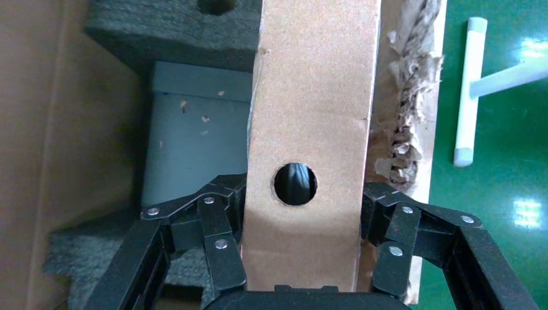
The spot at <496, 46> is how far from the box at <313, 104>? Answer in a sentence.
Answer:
The distance of the box at <313, 104> from the spot at <496, 46> is about 60.5 in.
